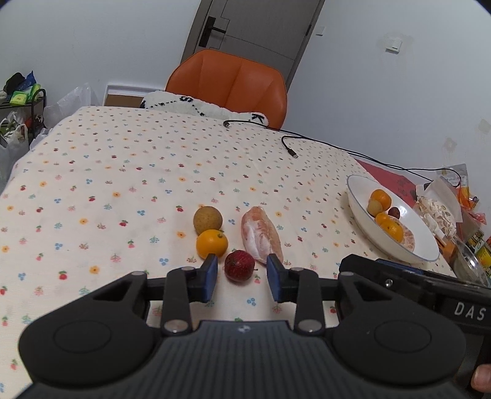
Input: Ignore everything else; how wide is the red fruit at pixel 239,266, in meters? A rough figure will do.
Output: Approximately 0.02 m
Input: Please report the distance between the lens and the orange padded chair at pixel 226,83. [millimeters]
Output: Approximately 833 mm
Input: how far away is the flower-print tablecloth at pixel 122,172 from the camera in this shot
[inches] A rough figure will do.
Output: Approximately 9 in
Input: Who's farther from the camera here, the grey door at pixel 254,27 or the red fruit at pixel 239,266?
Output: The grey door
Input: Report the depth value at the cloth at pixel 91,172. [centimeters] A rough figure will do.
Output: Approximately 21 cm
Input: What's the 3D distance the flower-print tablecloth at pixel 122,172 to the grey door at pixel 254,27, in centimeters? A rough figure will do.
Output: Approximately 164 cm
